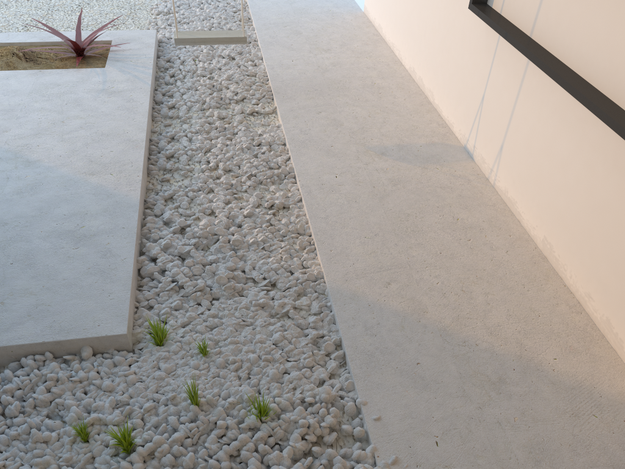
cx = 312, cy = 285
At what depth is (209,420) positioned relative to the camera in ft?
6.11

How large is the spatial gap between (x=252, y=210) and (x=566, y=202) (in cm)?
150

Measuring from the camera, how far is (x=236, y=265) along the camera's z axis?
250 cm

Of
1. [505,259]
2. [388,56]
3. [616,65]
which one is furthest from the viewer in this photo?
[388,56]

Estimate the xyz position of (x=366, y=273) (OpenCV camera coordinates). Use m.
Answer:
(0.25, -0.05, 2.45)

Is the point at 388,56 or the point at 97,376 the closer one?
the point at 97,376

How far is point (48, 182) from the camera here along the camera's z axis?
2775mm

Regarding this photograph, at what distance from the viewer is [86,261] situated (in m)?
2.35

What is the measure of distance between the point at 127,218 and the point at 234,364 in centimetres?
100

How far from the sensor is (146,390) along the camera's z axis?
1.98 meters

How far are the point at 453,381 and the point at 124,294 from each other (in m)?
1.36

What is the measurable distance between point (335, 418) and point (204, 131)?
2228mm

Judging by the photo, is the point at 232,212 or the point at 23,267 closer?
the point at 23,267

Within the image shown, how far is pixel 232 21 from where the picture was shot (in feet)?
16.1

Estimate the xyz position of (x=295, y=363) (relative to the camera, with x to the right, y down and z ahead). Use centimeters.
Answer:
(-6, 30, 208)

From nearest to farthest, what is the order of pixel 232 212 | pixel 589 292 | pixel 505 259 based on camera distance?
pixel 589 292, pixel 505 259, pixel 232 212

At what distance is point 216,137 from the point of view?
3.38 metres

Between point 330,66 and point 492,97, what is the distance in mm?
1647

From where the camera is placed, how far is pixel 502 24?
2630 mm

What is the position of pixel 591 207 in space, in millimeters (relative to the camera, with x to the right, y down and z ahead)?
(1157, -324, 2232)

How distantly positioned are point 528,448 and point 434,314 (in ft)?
2.16

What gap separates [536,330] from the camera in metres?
2.23
